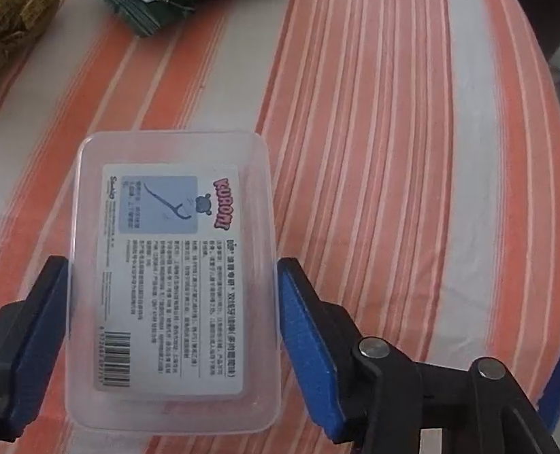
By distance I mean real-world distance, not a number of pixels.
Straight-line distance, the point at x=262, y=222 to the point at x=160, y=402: 5.6 cm.
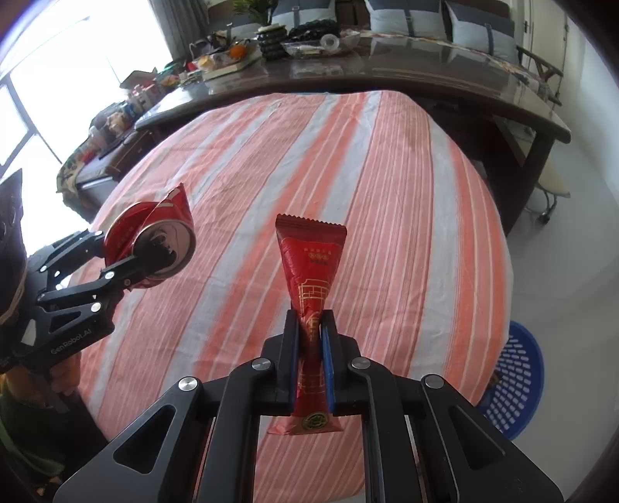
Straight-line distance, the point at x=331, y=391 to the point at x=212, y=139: 43.1 cm.
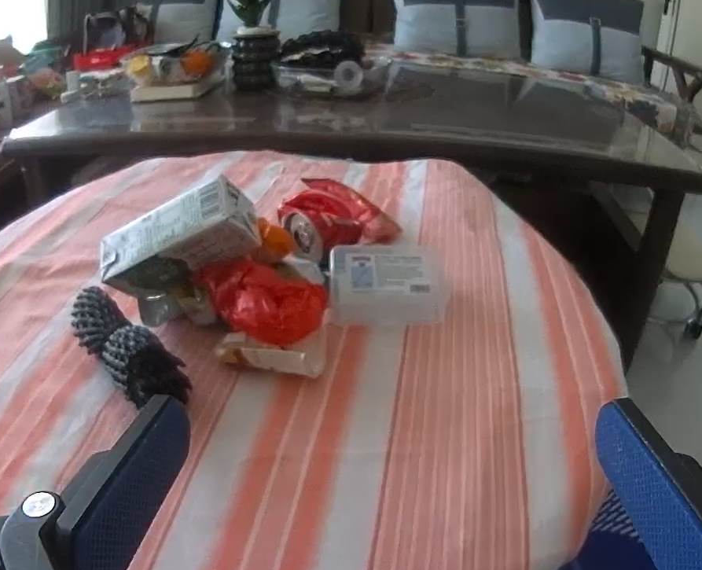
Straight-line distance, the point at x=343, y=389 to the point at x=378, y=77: 71.2 cm.
